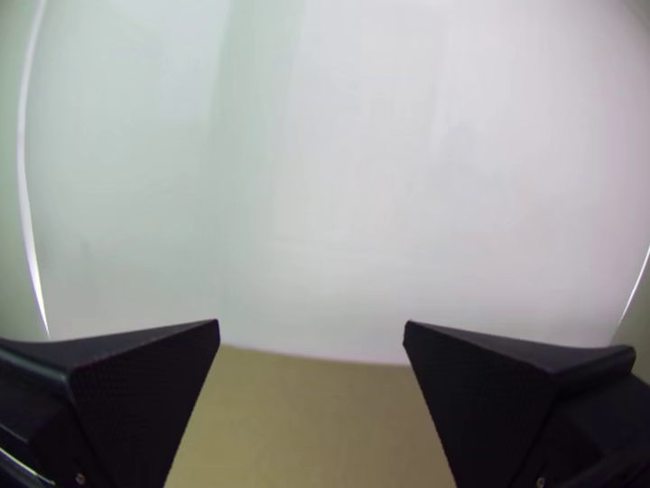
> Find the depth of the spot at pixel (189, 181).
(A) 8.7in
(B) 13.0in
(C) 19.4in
C
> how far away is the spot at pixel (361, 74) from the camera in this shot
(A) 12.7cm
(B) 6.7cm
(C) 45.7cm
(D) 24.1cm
C
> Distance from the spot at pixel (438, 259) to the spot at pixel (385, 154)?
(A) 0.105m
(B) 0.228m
B
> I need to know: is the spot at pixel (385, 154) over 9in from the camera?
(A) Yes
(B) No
A
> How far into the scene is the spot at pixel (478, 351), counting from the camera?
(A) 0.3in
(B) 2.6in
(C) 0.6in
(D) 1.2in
B
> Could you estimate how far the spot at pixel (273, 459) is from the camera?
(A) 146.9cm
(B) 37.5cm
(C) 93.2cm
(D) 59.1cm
B
